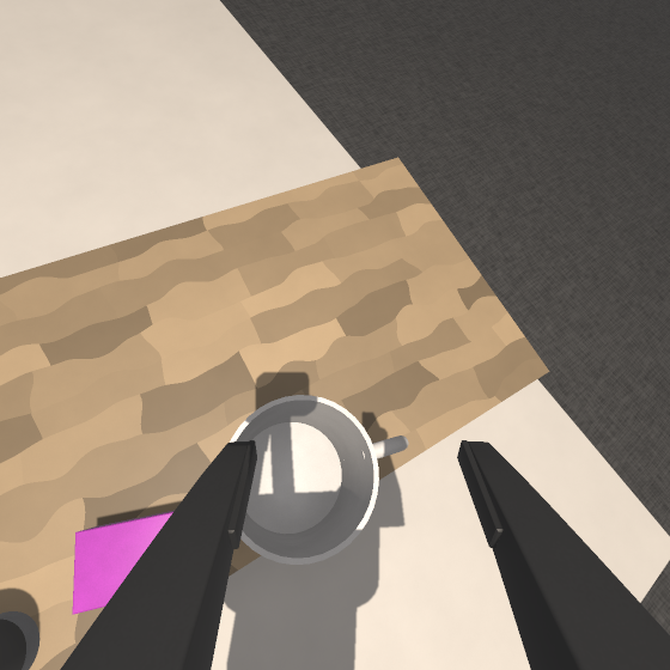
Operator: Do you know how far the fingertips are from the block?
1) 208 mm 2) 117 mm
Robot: 1
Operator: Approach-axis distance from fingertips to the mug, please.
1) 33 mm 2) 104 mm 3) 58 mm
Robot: 2
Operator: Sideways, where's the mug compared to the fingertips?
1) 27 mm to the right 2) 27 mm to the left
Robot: 2
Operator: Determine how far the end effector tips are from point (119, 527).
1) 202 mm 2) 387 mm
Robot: 1
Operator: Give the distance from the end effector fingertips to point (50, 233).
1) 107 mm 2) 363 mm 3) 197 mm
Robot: 2
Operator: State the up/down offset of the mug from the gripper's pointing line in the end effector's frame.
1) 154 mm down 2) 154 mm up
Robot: 1
